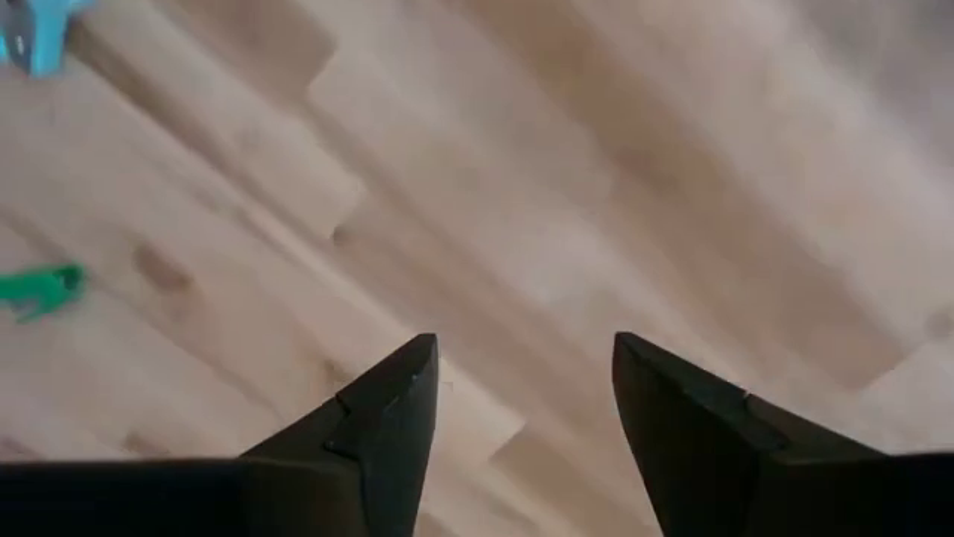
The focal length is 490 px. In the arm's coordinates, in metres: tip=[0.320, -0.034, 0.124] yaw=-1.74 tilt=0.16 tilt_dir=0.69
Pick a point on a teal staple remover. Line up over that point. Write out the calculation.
Teal staple remover: at (38, 290)
Going straight down, the gripper lands at: (539, 238)
Gap right in the picture ≈ -0.251 m
Gap up in the picture ≈ -0.028 m
Picture right, in the arm's axes = (cos(yaw), sin(yaw)) = (cos(-1.74), sin(-1.74)) = (-0.168, -0.986)
Picture up, in the arm's axes = (-sin(yaw), cos(yaw)) = (0.986, -0.168)
Move = gap right × picture right + gap up × picture up = -0.251 × (-0.168, -0.986) + (-0.028) × (0.986, -0.168) = (0.015, 0.252) m
Target = tip + move = (0.320, -0.034) + (0.015, 0.252) = (0.335, 0.218) m
Length of the move = √(0.015² + 0.252²) = 0.252 m
Already lined up (within 0.02 m)? 0.252 ≥ 0.02, so no
